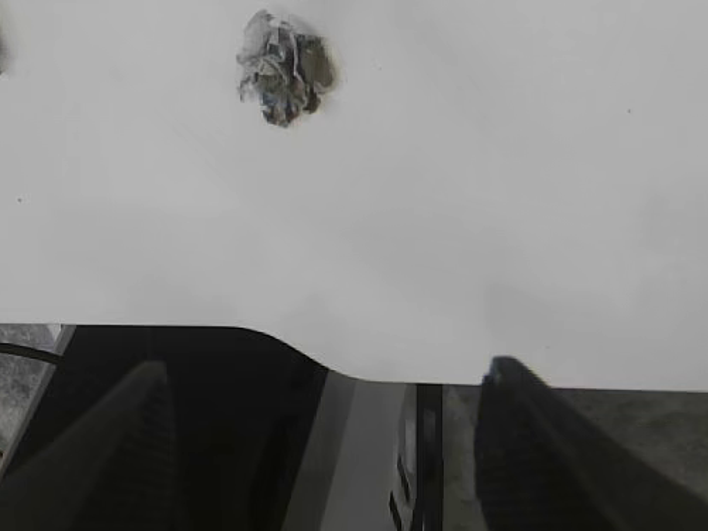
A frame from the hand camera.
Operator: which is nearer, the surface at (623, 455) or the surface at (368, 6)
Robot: Looks like the surface at (623, 455).
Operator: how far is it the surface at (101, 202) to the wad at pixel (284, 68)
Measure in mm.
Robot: I'd say 106 mm.
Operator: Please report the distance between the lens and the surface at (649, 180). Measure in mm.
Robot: Estimated at 263 mm.
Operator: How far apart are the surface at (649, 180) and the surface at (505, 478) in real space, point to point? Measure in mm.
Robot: About 190 mm.
